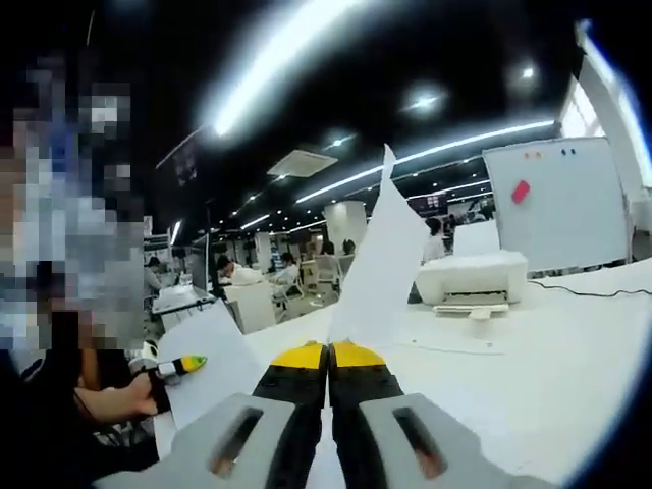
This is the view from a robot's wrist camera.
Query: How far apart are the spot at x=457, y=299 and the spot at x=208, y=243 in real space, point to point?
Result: ~95.6 cm.
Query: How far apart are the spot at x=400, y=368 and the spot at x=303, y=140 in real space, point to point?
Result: ~313.5 cm.
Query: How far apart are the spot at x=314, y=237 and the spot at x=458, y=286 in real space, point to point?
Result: ~456.5 cm.
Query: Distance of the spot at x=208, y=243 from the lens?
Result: ~75.4 cm.
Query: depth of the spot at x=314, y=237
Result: ~511.9 cm.
